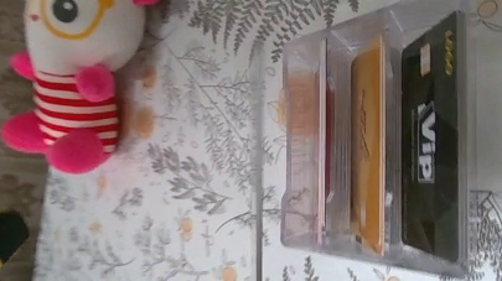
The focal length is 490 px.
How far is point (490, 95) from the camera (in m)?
0.218
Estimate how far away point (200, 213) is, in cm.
36.1
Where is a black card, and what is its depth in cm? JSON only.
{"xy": [429, 58], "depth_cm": 18.2}
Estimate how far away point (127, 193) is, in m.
0.437
